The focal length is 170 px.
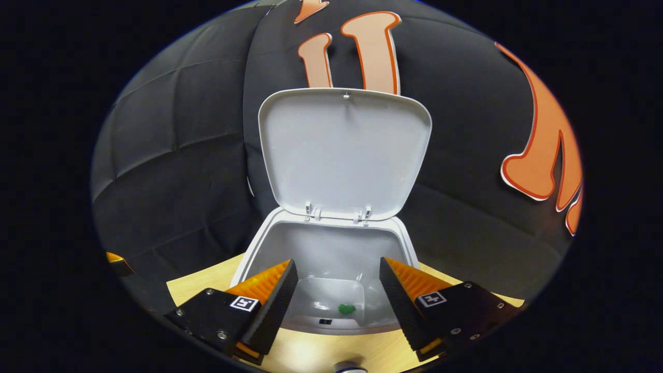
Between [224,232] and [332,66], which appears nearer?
[332,66]

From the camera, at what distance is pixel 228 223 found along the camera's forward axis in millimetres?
672

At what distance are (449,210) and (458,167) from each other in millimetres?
121

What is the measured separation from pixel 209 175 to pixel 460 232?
920 millimetres

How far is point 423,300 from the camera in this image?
6.2 cm

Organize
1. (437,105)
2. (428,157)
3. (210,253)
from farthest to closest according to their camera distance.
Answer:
(210,253)
(428,157)
(437,105)

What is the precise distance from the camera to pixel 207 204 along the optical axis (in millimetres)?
594

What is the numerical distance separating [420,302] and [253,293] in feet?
0.338

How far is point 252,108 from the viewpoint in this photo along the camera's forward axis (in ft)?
1.261

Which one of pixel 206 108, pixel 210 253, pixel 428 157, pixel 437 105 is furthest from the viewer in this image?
pixel 210 253

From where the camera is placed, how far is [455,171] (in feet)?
0.872

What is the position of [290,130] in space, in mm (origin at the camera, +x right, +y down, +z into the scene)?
(-47, -80, 178)

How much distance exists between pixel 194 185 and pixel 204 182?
52 mm

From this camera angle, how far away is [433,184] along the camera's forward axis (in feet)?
1.046

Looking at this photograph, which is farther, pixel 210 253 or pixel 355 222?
pixel 210 253

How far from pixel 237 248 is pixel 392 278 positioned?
816 mm

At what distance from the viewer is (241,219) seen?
0.728 meters

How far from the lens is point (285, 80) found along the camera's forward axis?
0.315 m

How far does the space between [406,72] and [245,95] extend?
420 mm

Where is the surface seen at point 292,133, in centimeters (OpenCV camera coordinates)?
(-4.5, -7.6, 18.0)

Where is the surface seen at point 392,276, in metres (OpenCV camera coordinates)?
(0.048, 0.076, 0.108)

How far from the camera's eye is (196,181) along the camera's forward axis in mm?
541

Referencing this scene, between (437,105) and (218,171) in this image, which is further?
(218,171)
